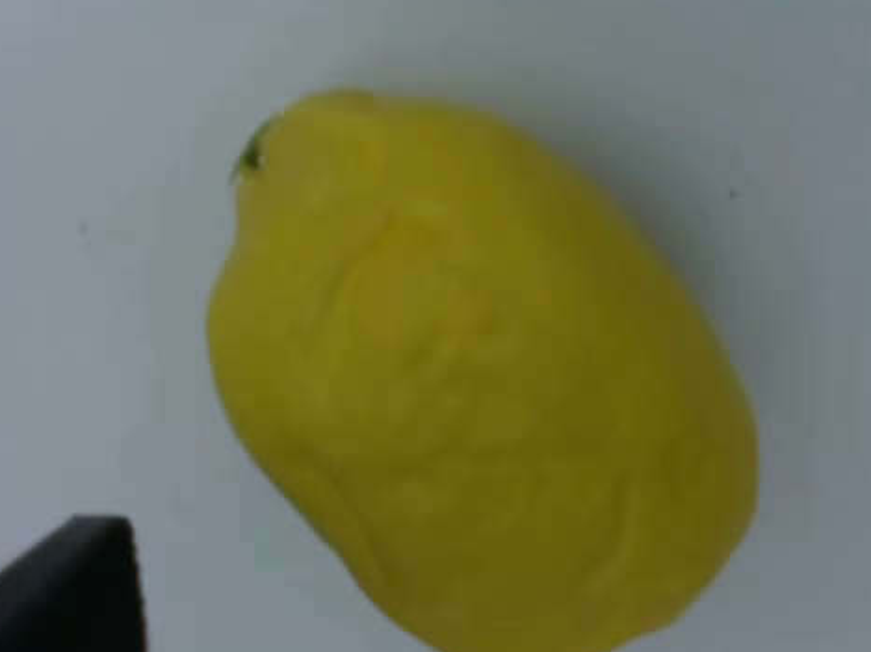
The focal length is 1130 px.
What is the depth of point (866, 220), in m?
0.20
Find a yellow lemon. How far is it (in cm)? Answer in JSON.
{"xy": [476, 389], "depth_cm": 14.4}
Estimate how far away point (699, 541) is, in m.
0.16
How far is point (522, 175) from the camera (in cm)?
16.1
